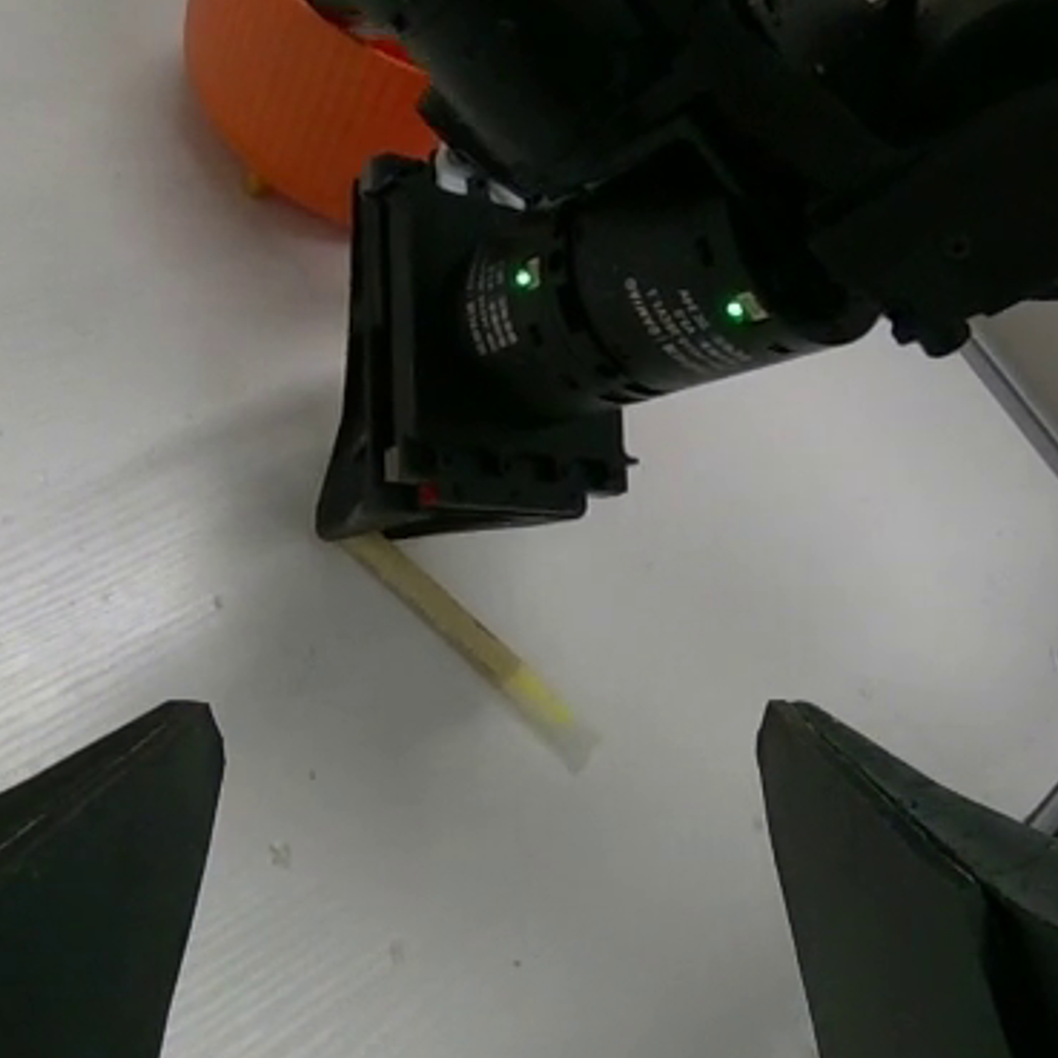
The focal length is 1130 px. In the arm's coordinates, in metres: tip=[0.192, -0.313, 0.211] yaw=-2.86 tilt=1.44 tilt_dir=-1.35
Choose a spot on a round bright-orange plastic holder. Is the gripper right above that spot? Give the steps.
Round bright-orange plastic holder: pixel (308, 98)
Spot straight below the gripper: (199, 1003)
Gap right in the image ≈ -0.017 m (as if seen from straight overhead; perspective puts the point's pixel right of the landing spot)
Gap up in the image ≈ 0.289 m
Image right, in the arm's axes = (cos(yaw), sin(yaw)) = (cos(-2.86), sin(-2.86)) = (-0.961, -0.278)
Image up, in the arm's axes = (-sin(yaw), cos(yaw)) = (0.278, -0.961)
Move = gap right × image right + gap up × image up = -0.017 × (-0.961, -0.278) + 0.289 × (0.278, -0.961) = (0.097, -0.273) m
New position = tip + move = (0.192, -0.313) + (0.097, -0.273) = (0.289, -0.586) m
Distance to move = √(0.097² + (-0.273)²) = 0.290 m
Lined up (within 0.02 m)? 0.290 ≥ 0.02, so no
